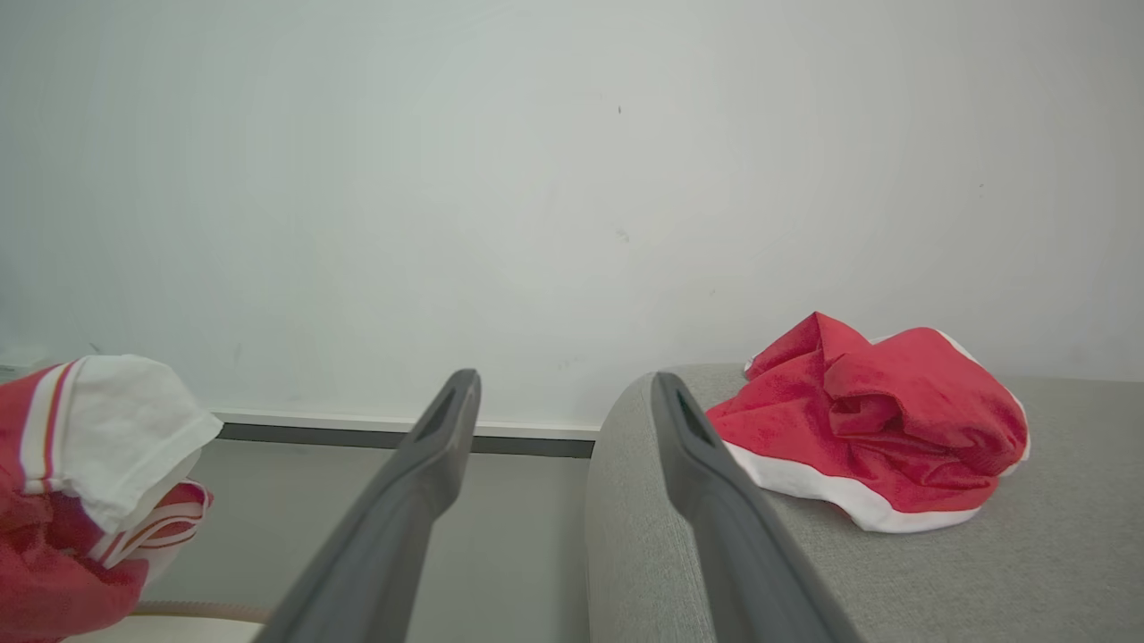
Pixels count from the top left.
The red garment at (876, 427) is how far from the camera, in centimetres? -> 27.7 centimetres
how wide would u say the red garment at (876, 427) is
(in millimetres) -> 192 millimetres
